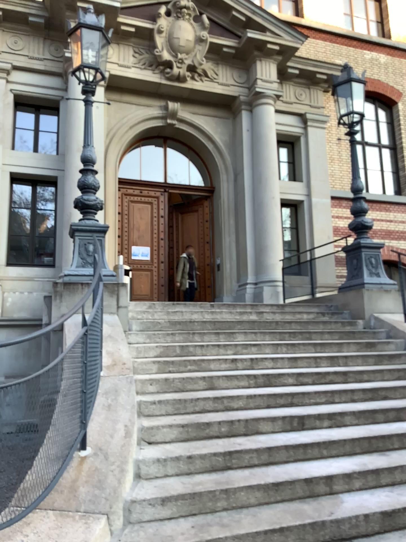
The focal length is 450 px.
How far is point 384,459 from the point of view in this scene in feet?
10.6

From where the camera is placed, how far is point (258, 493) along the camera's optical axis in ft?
9.43

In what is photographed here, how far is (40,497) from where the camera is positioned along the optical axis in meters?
2.40

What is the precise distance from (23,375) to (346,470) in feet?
7.43

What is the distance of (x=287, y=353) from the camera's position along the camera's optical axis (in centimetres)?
497

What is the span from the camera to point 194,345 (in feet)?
16.3

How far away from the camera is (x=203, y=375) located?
4266 mm

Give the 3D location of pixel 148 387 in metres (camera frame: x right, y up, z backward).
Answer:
(-0.47, -1.07, -3.90)

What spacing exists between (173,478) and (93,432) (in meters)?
0.62

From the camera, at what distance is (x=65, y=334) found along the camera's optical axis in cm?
264

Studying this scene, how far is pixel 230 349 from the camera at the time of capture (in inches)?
194

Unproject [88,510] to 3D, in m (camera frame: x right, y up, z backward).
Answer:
(-0.60, -1.29, -2.36)

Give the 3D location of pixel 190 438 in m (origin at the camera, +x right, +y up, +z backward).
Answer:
(-0.09, -1.29, -3.33)

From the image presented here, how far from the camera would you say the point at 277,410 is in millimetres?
3809

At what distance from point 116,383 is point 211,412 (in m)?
0.83

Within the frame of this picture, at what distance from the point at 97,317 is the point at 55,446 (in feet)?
3.58
